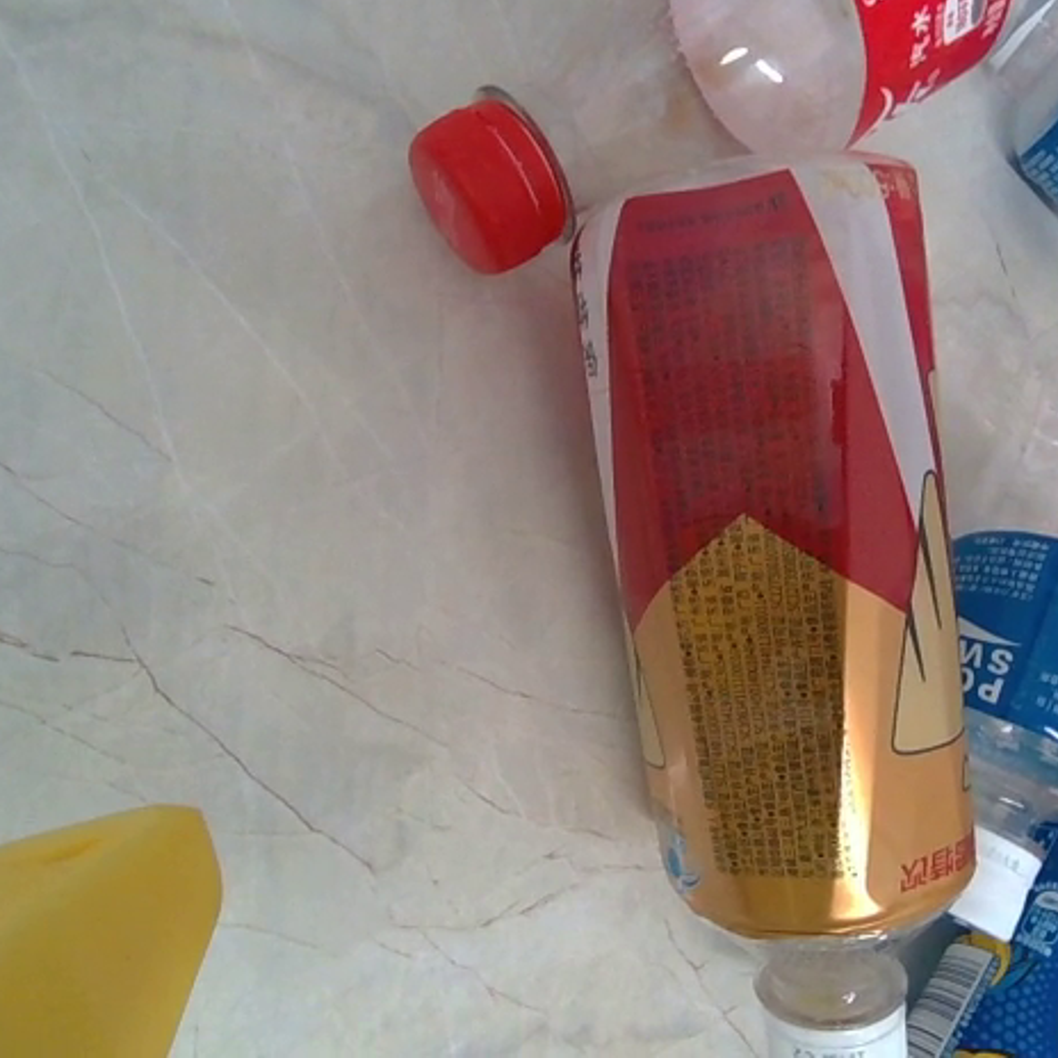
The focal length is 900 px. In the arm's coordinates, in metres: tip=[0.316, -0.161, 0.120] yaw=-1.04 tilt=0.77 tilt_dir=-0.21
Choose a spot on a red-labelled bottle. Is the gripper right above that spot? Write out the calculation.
Red-labelled bottle: pixel (840, 42)
Spot straight below the gripper: (379, 731)
Error right in the picture ~ 0.067 m
Error up in the picture ~ 0.132 m
Picture right, in the arm's axes = (cos(yaw), sin(yaw)) = (cos(-1.04), sin(-1.04)) = (0.506, -0.862)
Picture up, in the arm's axes = (-sin(yaw), cos(yaw)) = (0.862, 0.506)
Move = error right * picture right + error up * picture up = 0.067 * (0.506, -0.862) + 0.132 * (0.862, 0.506) = (0.148, 0.009) m
Target = tip + move = (0.316, -0.161) + (0.148, 0.009) = (0.464, -0.152) m
Distance to move = sqrt(0.148**2 + 0.009**2) = 0.148 m
Lined up (within 0.02 m)? 0.148 >= 0.02, so no
